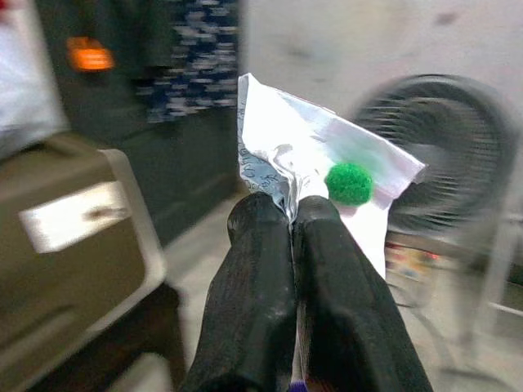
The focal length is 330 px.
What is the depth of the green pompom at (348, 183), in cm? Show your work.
True size ~ 1.6 cm
Edge pixels: (348, 163), (348, 204)
Size in pixels = 204 - 163 = 41 px
Distance = focal length * true size / size in pixels = 330 * 1.6 / 41 = 12.9 cm
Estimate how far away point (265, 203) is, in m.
0.085
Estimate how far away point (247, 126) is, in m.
0.102
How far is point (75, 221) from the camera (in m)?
0.389
